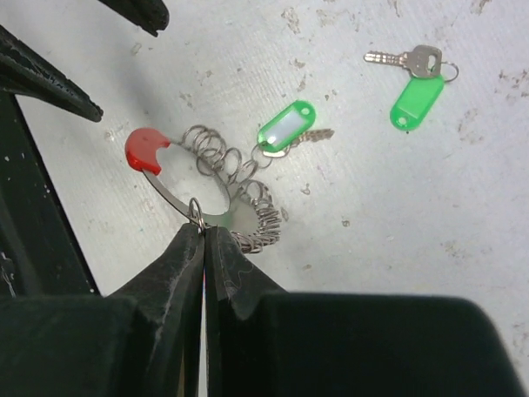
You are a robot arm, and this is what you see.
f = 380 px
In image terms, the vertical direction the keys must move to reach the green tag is down.
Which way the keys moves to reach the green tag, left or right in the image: left.
